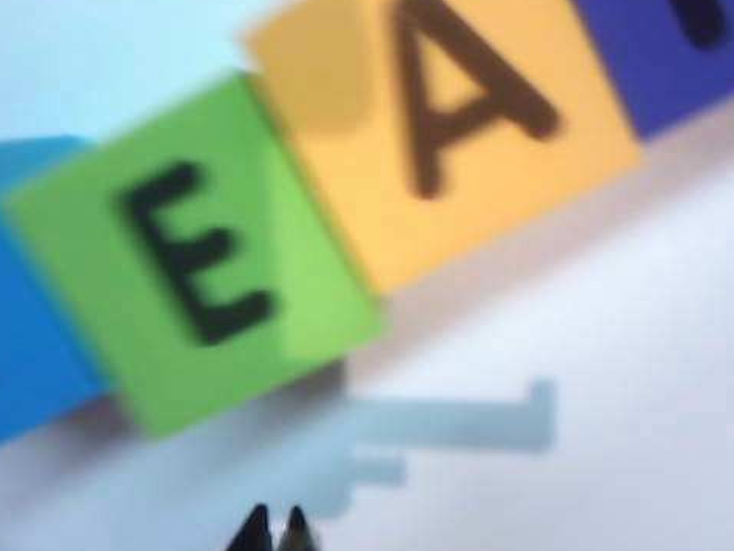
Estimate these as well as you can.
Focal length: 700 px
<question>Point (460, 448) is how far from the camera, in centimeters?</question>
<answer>18.5</answer>
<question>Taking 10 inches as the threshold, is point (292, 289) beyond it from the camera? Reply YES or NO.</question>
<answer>NO</answer>
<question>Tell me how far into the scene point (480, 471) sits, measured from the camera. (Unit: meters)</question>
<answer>0.186</answer>
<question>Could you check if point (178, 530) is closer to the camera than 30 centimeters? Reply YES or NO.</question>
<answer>YES</answer>
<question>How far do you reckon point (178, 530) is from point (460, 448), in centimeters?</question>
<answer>8.0</answer>
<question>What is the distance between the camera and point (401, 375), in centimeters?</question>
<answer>18.1</answer>
